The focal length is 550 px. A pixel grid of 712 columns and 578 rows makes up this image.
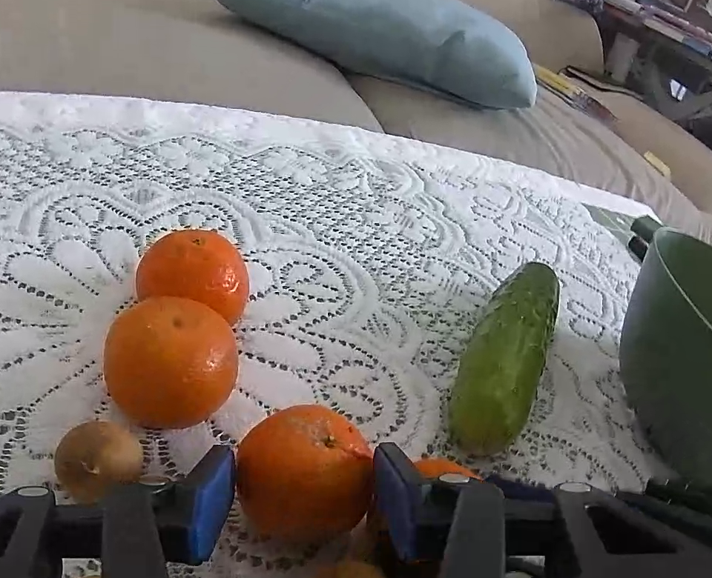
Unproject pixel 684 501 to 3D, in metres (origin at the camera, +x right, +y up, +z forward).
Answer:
(0.115, -0.070, 0.156)

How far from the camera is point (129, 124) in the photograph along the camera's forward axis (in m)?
0.373

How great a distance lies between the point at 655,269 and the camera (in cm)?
26.0

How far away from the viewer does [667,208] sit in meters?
0.851

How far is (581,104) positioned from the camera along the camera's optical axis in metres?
1.083

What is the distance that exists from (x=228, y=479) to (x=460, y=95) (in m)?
0.681

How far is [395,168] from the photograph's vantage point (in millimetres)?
453

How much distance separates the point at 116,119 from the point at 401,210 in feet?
0.731

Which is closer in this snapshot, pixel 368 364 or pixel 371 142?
pixel 368 364

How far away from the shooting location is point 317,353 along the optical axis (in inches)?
9.57

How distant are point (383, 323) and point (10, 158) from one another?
250 millimetres

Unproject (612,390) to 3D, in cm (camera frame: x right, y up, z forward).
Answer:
(15.3, -5.7, 30.0)

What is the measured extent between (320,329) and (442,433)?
7.4 cm

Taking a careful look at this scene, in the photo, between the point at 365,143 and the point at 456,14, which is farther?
the point at 456,14

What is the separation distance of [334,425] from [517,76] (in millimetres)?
650

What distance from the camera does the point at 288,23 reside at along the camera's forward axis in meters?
0.667

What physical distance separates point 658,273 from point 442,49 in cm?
50.6

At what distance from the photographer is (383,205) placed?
38.8 cm

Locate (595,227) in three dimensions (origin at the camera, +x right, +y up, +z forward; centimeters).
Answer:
(24.4, 6.4, 52.6)

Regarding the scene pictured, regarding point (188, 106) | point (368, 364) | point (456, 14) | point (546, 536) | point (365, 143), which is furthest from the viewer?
point (456, 14)

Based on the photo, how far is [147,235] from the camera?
0.270 m

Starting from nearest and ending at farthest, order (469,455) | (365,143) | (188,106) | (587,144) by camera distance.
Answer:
(469,455) < (188,106) < (365,143) < (587,144)

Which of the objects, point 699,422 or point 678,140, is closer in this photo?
point 699,422
